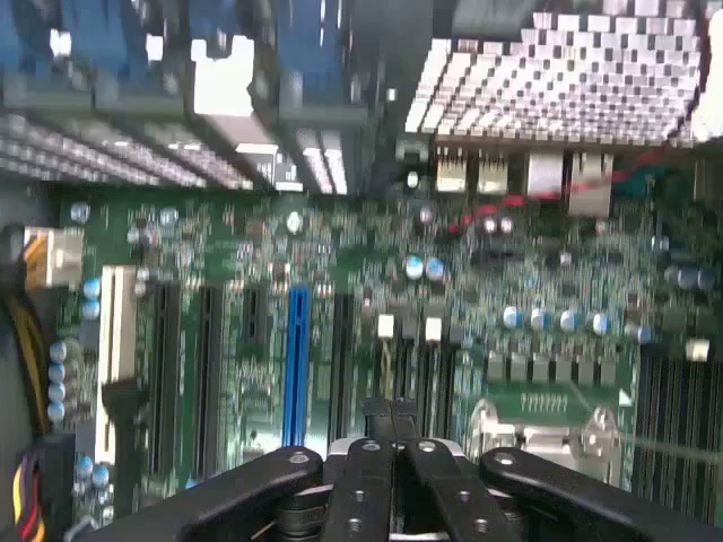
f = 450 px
Q: What's the z-distance of the point at (334, 475) from the camera?
A: Along the camera's viewing axis, the point at (334, 475) is 100 millimeters out.
Q: What distance is the point at (329, 243) from the camera at?
A: Along the camera's viewing axis, the point at (329, 243) is 206 millimeters out.
Q: Find the distance between the point at (177, 271) and the camera.
A: From the lens, the point at (177, 271) is about 205 millimeters away.
Q: Give the depth of the point at (20, 447) relative to the camera.
A: The photo places the point at (20, 447) at a depth of 182 millimeters.
Q: Checking: how far is the point at (179, 477) from my camera right now?
A: The photo places the point at (179, 477) at a depth of 204 millimeters.
Q: Guess how far the point at (679, 337) is from the lens.
A: The estimated depth of the point at (679, 337) from the camera is 205 millimeters.
Q: Does the point at (542, 427) lie beyond 93 millimeters of the camera? (yes/no)
A: yes
